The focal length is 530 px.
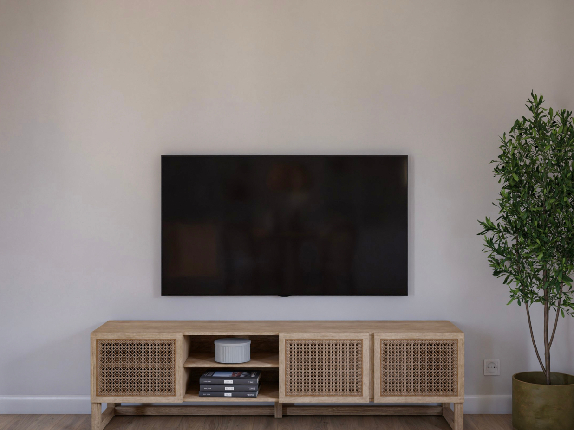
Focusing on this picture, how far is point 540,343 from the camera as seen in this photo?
326 centimetres

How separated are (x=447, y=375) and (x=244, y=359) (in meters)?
1.13

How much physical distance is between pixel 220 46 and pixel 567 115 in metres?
2.06

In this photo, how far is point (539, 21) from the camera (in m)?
3.21

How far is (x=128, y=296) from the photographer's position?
330cm

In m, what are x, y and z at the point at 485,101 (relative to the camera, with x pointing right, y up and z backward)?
(1.22, 0.70, -3.22)

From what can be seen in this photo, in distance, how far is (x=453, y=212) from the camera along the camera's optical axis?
325 cm

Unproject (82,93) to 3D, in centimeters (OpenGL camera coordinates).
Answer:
(-126, 76, -326)

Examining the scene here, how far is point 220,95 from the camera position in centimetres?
325

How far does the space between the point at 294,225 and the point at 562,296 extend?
167cm

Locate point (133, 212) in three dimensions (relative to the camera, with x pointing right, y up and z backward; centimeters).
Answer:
(-94, 2, -327)

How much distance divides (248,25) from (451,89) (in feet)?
4.32

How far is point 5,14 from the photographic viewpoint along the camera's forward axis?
3239 millimetres

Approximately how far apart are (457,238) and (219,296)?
59.2 inches

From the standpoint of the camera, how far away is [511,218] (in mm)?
2870

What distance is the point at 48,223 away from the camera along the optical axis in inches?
129

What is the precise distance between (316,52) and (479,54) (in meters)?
1.01

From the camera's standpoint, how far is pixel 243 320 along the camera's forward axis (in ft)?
10.8
